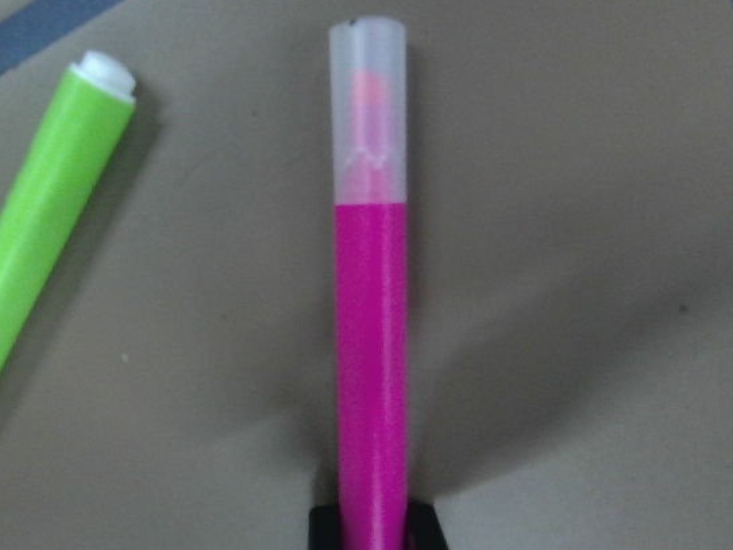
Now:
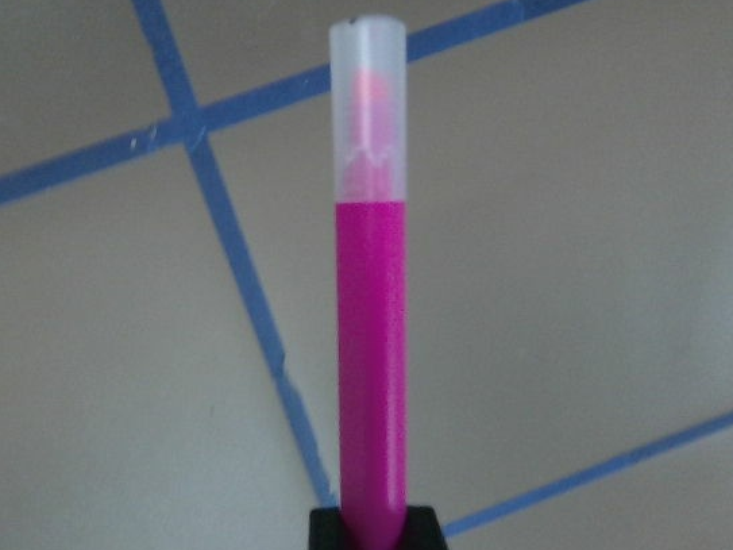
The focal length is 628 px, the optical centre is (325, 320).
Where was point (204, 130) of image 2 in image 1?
out of view
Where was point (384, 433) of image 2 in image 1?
moved
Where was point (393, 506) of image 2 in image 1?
moved
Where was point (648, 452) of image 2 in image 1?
out of view
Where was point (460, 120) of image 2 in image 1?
out of view
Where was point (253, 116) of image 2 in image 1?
out of view
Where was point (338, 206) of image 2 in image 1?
moved
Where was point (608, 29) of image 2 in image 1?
out of view
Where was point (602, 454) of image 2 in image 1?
out of view
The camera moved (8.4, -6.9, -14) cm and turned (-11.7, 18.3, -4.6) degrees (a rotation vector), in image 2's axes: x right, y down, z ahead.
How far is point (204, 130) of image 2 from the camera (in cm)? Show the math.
Match in image 1: out of view, so can't triangulate
Estimated depth ≈ 24.4 cm
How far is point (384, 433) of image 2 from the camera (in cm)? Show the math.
Match in image 1: it moved, so can't triangulate
Estimated depth ≈ 13.3 cm
